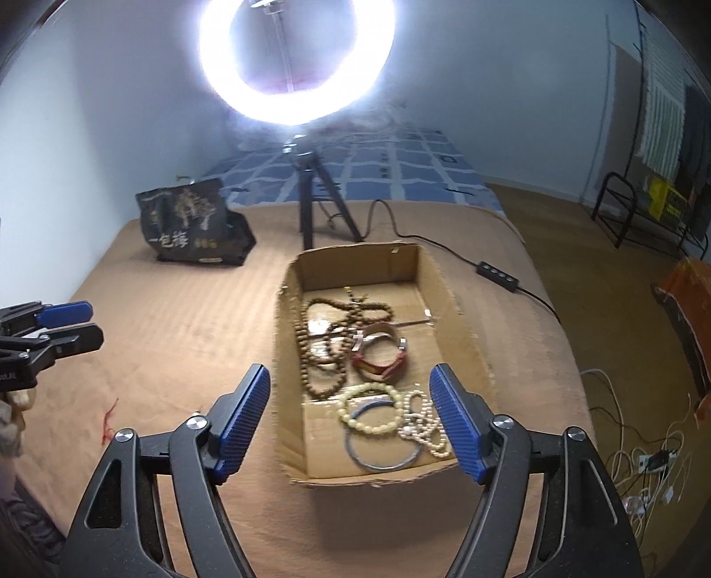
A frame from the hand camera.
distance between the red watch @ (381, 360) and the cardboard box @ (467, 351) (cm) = 9.1
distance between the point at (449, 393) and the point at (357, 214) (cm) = 46.3
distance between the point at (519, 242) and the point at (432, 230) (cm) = 18.0
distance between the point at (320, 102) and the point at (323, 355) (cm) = 29.5
